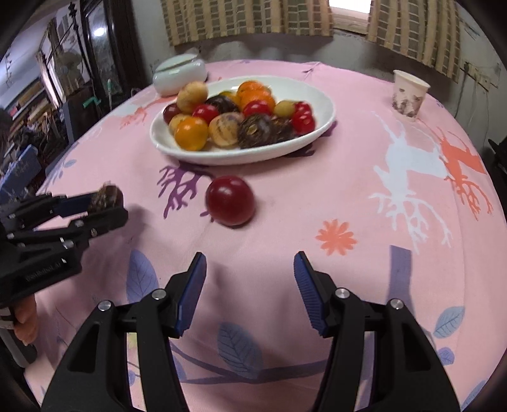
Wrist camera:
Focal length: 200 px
the glossy dark red round fruit seen at [229, 198] aperture needed (millimetres) = 38
the glossy dark red round fruit seen at [229, 198] distance from viewpoint (millimetres) = 142
the glossy dark red round fruit seen at [229, 198]–the white plate seen at [285, 89] distance (millimetres) = 254
